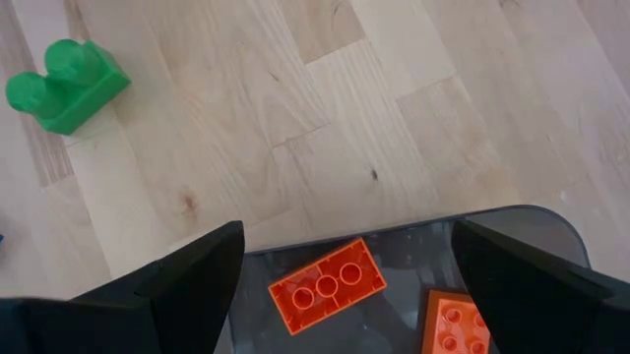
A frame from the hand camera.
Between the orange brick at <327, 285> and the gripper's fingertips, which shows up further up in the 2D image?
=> the gripper's fingertips
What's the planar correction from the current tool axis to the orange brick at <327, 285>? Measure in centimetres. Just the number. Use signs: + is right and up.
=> [-0.4, -6.8]
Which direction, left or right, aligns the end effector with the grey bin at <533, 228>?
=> right
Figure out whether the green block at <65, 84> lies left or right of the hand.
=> left
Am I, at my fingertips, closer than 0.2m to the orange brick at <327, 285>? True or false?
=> true
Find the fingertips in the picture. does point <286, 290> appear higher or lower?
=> lower
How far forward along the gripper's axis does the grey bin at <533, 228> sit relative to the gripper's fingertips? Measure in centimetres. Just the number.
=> 8.4
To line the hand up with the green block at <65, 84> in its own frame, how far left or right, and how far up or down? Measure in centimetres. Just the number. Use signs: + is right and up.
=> [-17.4, 4.2]
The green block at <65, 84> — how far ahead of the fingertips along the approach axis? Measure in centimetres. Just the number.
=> 11.8
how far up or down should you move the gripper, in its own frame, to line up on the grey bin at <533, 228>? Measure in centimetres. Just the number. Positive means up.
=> -4.6
